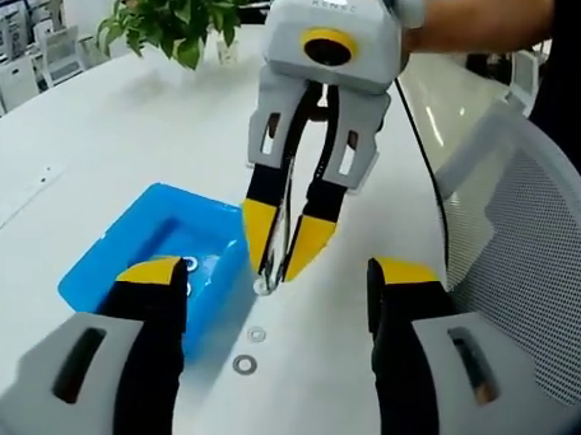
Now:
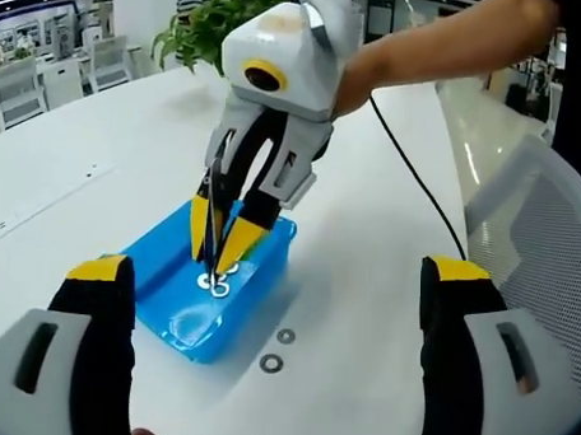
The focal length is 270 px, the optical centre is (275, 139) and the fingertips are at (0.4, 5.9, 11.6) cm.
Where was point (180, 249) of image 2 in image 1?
[143, 241]
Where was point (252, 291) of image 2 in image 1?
[219, 288]
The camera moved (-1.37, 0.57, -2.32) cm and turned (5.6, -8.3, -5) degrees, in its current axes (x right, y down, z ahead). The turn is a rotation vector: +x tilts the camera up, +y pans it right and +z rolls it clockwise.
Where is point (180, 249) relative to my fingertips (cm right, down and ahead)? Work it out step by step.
Match in image 1: (143, 241)
Lens distortion: too large to triangulate
Depth by eye: about 27.1 cm
Right of the camera: about -10.7 cm
Down from the camera: about 12.4 cm
From the fingertips = (right, down, depth) - fingertips = (-10.7, 12.4, 27.1) - (0.4, 5.9, 11.6) = (-11.1, 6.5, 15.5) cm
Between the fingers? no
